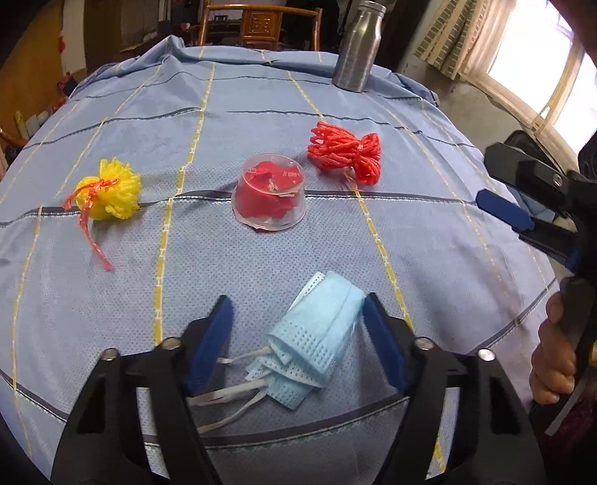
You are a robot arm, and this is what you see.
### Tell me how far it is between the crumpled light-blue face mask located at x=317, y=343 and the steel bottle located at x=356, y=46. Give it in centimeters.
Roughly 47.8 cm.

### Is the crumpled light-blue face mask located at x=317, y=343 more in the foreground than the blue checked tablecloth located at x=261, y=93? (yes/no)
Yes.

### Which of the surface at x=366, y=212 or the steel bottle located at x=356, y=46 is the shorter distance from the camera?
The surface at x=366, y=212.

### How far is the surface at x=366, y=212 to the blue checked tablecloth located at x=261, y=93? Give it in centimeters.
Roughly 25.3 cm.

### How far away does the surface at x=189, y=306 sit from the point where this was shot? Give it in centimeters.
Roughly 11.7 cm.

